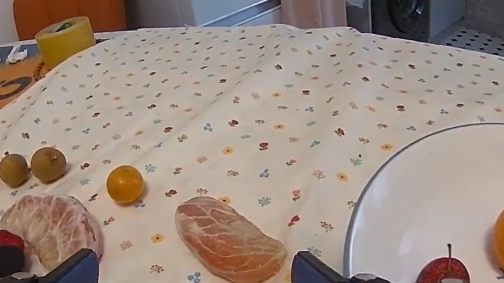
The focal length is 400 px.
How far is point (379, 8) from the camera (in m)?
1.412
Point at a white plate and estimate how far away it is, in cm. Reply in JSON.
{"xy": [425, 182], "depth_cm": 18.5}
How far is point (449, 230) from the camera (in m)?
0.176
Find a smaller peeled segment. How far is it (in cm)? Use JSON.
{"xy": [228, 246], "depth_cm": 18.9}
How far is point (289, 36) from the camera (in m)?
0.410
